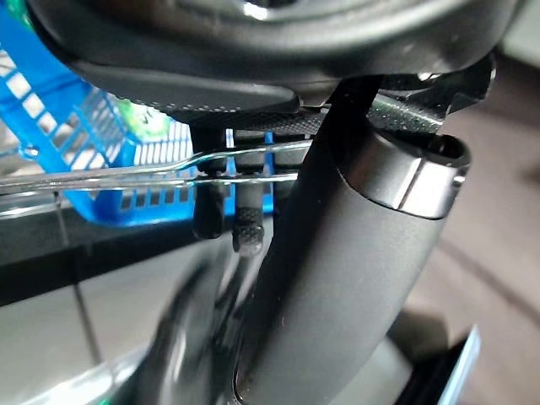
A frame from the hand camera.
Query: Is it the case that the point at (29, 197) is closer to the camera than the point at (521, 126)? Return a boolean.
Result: True
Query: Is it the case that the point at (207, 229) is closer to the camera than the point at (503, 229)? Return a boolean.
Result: True
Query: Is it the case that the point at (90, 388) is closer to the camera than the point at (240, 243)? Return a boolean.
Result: False
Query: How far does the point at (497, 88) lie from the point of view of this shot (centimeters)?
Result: 77.3 centimetres
